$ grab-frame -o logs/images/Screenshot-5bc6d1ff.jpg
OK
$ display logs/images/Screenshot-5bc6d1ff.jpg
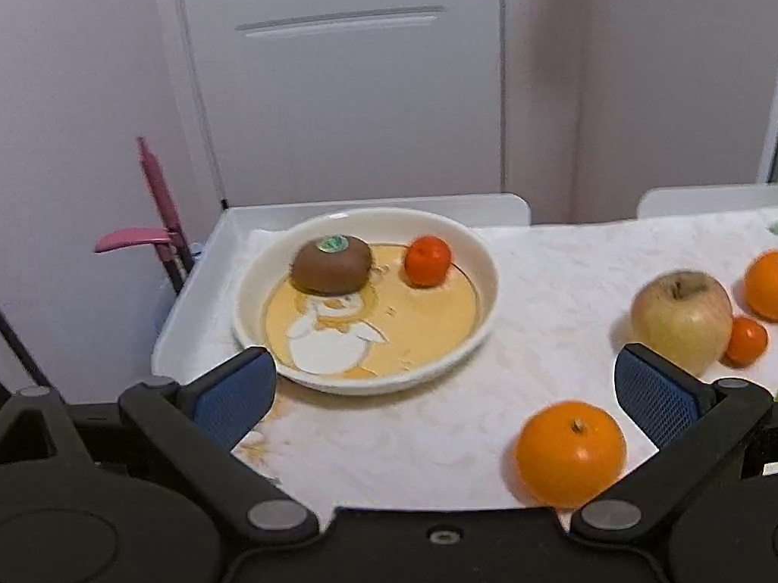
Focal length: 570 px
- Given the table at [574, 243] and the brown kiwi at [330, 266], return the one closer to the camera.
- The brown kiwi.
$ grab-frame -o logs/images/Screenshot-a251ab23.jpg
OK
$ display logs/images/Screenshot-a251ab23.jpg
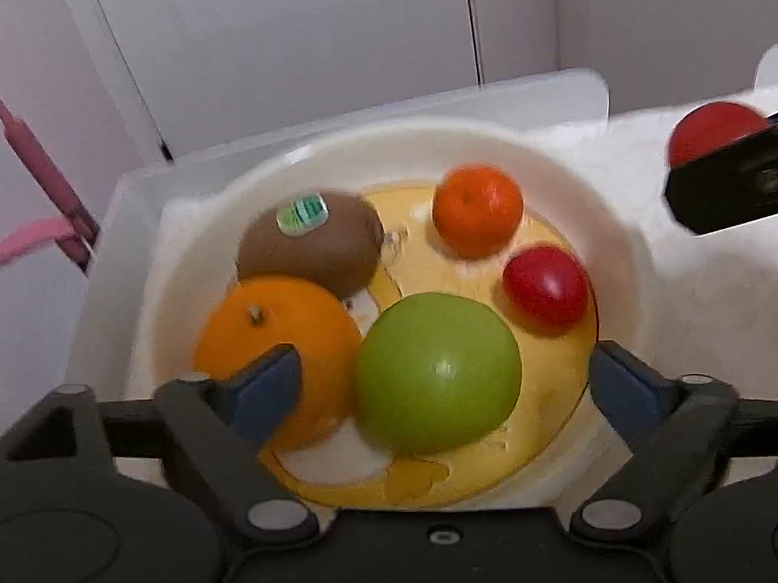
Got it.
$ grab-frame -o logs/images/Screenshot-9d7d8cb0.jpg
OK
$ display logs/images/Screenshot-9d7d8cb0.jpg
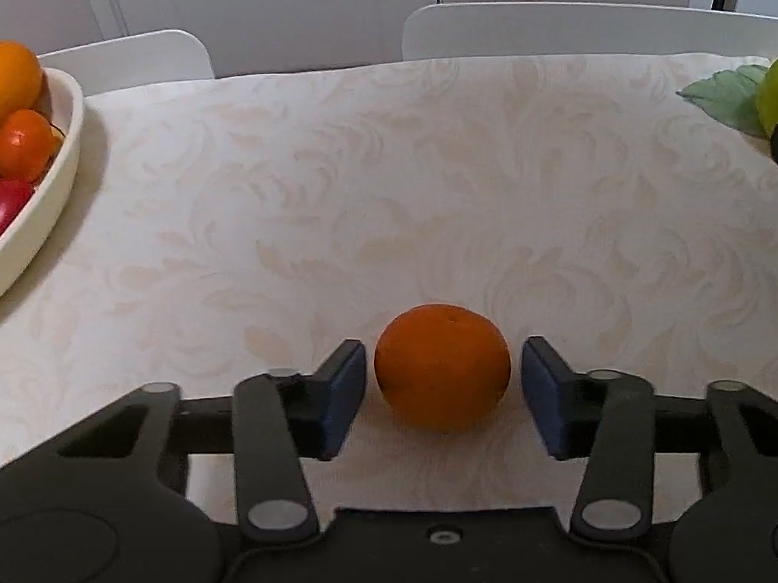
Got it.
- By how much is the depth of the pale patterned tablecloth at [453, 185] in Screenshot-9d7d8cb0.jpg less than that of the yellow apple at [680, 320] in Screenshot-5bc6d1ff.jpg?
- 101 mm.
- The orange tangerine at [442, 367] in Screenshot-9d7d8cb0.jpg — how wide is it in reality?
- Approximately 34 mm.
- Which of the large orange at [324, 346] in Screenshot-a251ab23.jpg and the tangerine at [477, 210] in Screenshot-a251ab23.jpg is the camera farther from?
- The tangerine.
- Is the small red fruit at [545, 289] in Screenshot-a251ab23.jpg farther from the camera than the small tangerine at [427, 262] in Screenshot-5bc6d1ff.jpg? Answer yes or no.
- No.
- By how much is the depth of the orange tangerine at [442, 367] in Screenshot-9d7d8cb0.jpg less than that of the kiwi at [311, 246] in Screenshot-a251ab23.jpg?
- 82 mm.
